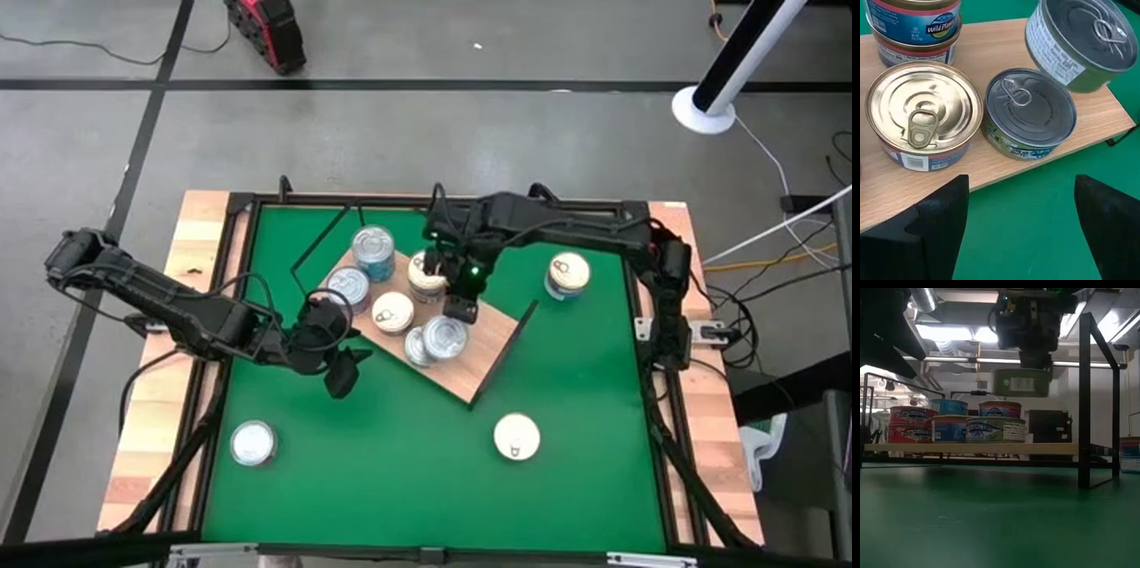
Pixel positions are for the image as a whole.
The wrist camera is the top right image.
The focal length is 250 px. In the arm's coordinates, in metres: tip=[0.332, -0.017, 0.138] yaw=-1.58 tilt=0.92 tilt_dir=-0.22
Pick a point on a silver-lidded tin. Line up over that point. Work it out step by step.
Silver-lidded tin: at (1083, 42)
Where the gripper would land: (962, 244)
Gap right in the picture ~ 0.052 m
Gap up in the picture ~ 0.106 m
Picture right, in the arm's axes = (cos(yaw), sin(yaw)) = (cos(-1.58), sin(-1.58)) = (-0.009, -1.000)
Picture up, in the arm's axes = (-sin(yaw), cos(yaw)) = (1.000, -0.009)
Move = gap right * picture right + gap up * picture up = 0.052 * (-0.009, -1.000) + 0.106 * (1.000, -0.009) = (0.106, -0.053) m
Goal = tip + move = (0.332, -0.017) + (0.106, -0.053) = (0.438, -0.070) m
Length of the move = sqrt(0.106**2 + (-0.053)**2) = 0.119 m
Lined up to begin with (within 0.02 m)? 0.119 >= 0.02, so no
